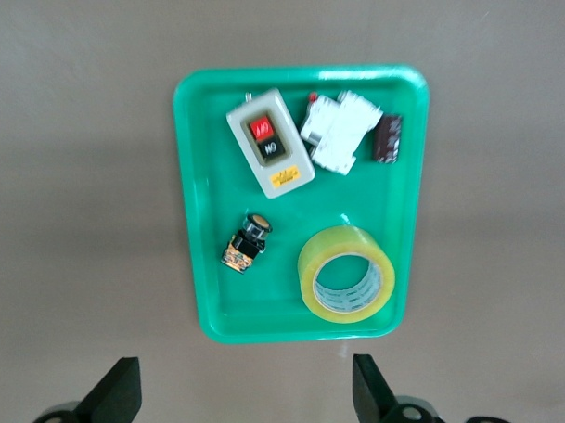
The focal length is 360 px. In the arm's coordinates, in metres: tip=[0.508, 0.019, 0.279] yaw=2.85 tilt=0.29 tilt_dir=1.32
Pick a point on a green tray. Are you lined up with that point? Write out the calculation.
Green tray: pixel (254, 306)
Spot straight below the gripper: (258, 190)
Error right in the image ≈ -0.011 m
Error up in the image ≈ -0.161 m
Image right, in the arm's axes = (cos(yaw), sin(yaw)) = (cos(2.85), sin(2.85)) = (-0.958, 0.287)
Image up, in the arm's axes = (-sin(yaw), cos(yaw)) = (-0.287, -0.958)
Move = error right × image right + error up × image up = -0.011 × (-0.958, 0.287) + (-0.161) × (-0.287, -0.958) = (0.057, 0.151) m
New position = tip + move = (0.508, 0.019) + (0.057, 0.151) = (0.565, 0.170) m
Distance to move = √(0.057² + 0.151²) = 0.161 m
Lined up (within 0.02 m)? 0.161 ≥ 0.02, so no
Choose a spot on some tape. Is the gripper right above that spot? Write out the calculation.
Tape: pixel (355, 303)
Spot straight below the gripper: (258, 190)
Error right in the image ≈ 0.116 m
Error up in the image ≈ -0.139 m
Image right, in the arm's axes = (cos(yaw), sin(yaw)) = (cos(2.85), sin(2.85)) = (-0.958, 0.287)
Image up, in the arm's axes = (-sin(yaw), cos(yaw)) = (-0.287, -0.958)
Move = error right × image right + error up × image up = 0.116 × (-0.958, 0.287) + (-0.139) × (-0.287, -0.958) = (-0.071, 0.166) m
New position = tip + move = (0.508, 0.019) + (-0.071, 0.166) = (0.437, 0.185) m
Distance to move = √((-0.071)² + 0.166²) = 0.181 m
Lined up (within 0.02 m)? 0.181 ≥ 0.02, so no
